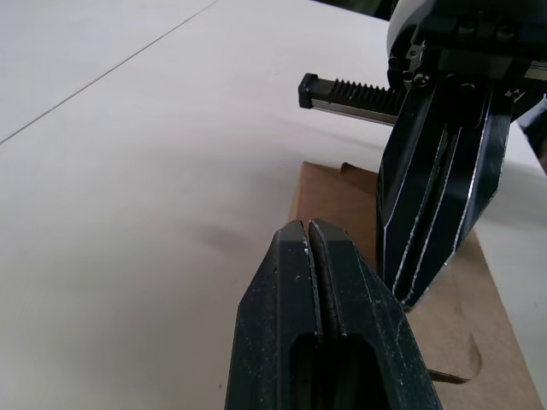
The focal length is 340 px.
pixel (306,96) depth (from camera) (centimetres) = 14.0
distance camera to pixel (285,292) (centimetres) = 6.4
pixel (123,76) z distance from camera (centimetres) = 28.2
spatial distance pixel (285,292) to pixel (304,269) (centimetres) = 0.7
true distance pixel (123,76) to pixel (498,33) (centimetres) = 27.4
